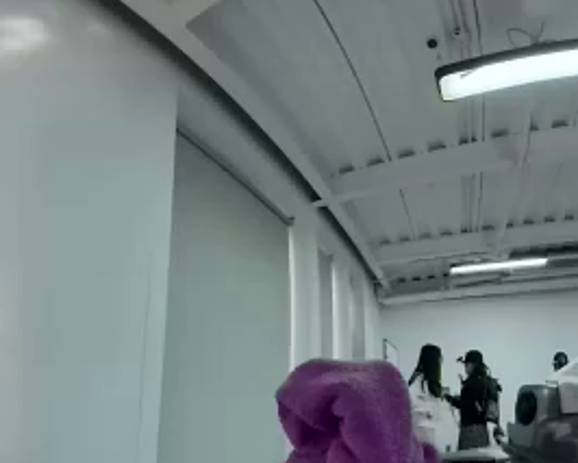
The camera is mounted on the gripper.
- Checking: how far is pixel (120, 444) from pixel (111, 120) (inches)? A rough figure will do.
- 47 in
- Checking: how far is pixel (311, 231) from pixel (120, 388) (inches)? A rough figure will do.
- 93 in
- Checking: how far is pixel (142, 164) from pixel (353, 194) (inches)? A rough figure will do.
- 84 in
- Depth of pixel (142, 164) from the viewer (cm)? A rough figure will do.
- 125 cm
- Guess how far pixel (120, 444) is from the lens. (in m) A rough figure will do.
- 0.78 m
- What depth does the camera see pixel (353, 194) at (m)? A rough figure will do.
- 3.08 m
